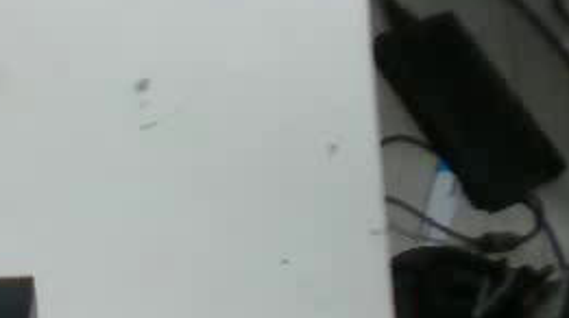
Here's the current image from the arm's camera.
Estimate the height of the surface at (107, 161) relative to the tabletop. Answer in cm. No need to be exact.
0 centimeters.
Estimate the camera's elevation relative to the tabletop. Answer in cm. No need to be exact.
45 centimeters.
